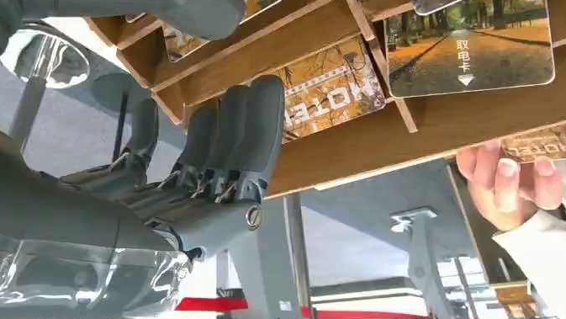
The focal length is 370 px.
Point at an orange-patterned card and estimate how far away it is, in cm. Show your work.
Pixel: (332, 87)
Edge pixels: (311, 55), (337, 124)
Apparent size = sqrt((337 - 311)**2 + (124 - 55)**2) = 74 px
True size ~ 3.6 cm
Depth = focal length * true size / apparent size = 370 * 3.6 / 74 = 18.0 cm
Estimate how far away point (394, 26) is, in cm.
15.4
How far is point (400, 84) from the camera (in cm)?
15.3
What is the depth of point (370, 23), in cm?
15.2
